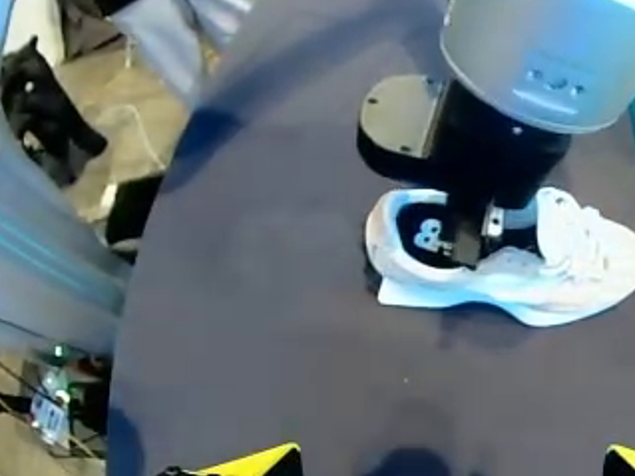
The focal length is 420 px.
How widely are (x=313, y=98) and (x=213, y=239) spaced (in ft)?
0.761

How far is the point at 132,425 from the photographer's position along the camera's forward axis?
17.16 inches

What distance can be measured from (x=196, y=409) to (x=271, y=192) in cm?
26.3

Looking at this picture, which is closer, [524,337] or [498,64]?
[498,64]

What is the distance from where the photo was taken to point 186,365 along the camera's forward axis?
448 mm

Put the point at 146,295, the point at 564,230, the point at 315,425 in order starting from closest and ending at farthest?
the point at 564,230 → the point at 315,425 → the point at 146,295

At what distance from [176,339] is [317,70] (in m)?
0.410

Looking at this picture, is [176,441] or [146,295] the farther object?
[146,295]

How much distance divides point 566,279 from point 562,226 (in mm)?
58

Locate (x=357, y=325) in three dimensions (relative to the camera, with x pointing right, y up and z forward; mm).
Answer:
(39, -88, 418)

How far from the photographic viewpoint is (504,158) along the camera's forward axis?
0.197 metres

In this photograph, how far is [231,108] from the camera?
0.599m

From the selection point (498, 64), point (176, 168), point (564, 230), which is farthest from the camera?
point (176, 168)

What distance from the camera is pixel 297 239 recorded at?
1.561 feet

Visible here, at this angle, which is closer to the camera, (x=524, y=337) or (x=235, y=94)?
(x=524, y=337)

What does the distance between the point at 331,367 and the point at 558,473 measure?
0.822 ft

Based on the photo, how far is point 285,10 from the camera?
695mm

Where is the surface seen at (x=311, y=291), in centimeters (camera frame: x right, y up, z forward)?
(-0.7, -5.6, 44.6)

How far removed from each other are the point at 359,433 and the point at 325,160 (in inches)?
12.44

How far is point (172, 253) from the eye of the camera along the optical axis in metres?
0.514

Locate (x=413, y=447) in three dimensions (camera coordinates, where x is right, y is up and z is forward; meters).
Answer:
(0.082, -0.197, 0.354)

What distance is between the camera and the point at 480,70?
0.149m

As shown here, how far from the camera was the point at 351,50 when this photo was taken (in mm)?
601
